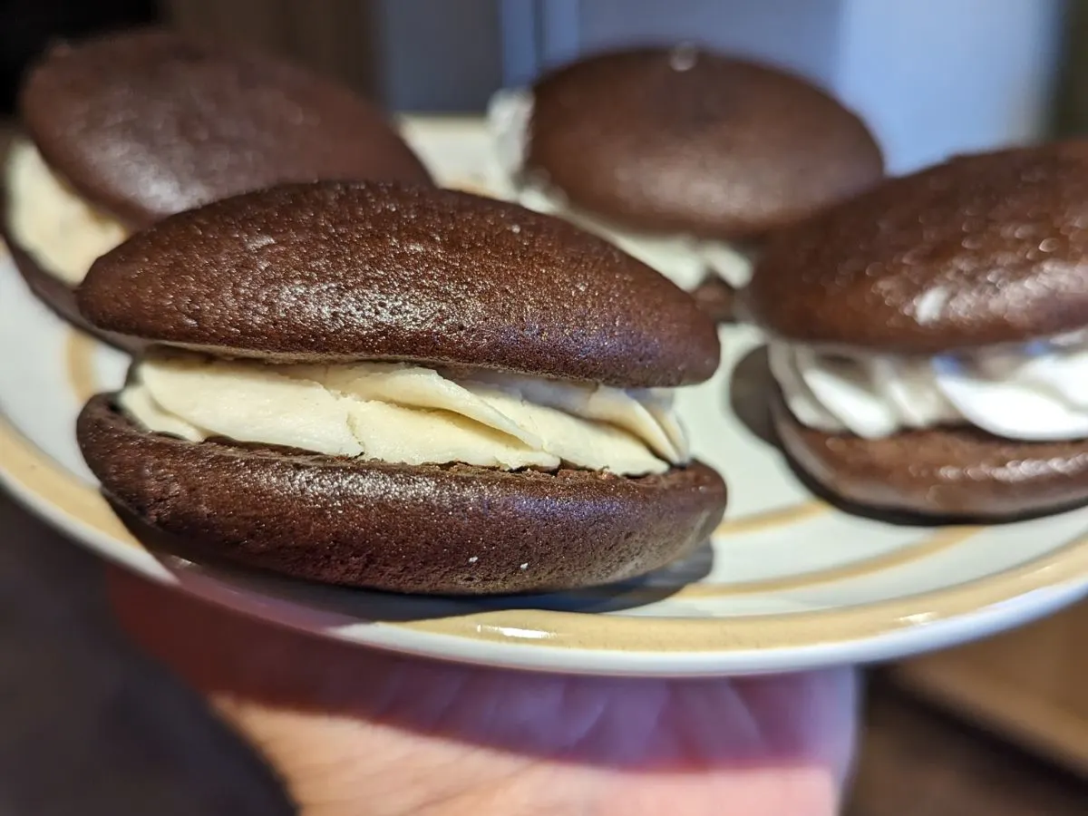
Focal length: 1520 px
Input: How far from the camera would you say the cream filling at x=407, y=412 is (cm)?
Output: ~18.5 cm.
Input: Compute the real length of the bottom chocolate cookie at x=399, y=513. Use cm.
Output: ~7.2 cm.
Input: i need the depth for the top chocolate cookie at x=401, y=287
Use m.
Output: ~0.178 m.
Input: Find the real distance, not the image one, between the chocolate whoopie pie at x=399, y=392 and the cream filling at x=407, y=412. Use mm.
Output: ~3 mm.
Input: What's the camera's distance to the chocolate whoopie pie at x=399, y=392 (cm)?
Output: ~18.3 cm.
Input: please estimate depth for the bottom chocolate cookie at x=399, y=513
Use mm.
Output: ~176 mm.
